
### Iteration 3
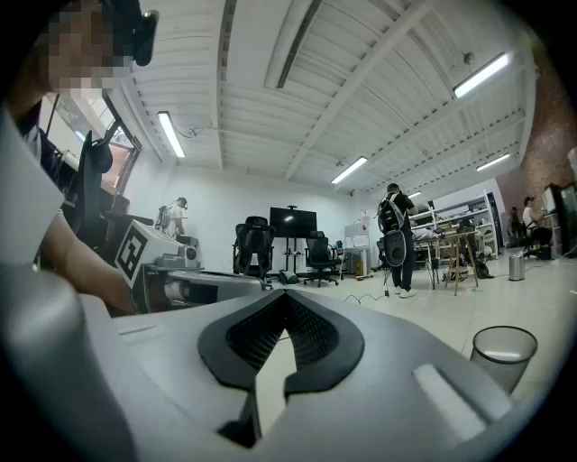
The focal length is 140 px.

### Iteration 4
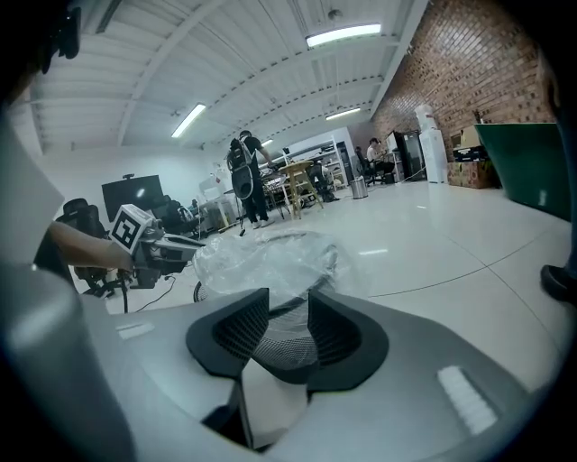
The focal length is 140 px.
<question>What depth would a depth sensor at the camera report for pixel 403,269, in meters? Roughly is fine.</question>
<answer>0.4 metres</answer>
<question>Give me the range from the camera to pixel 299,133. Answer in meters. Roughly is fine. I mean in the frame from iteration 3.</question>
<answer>2.5 metres</answer>
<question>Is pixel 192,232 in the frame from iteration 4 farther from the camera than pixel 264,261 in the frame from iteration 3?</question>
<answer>Yep</answer>
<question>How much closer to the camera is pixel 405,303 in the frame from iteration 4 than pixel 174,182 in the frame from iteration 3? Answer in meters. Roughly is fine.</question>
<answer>2.6 metres</answer>
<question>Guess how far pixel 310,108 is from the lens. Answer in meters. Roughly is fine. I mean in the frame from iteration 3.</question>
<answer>1.9 metres</answer>
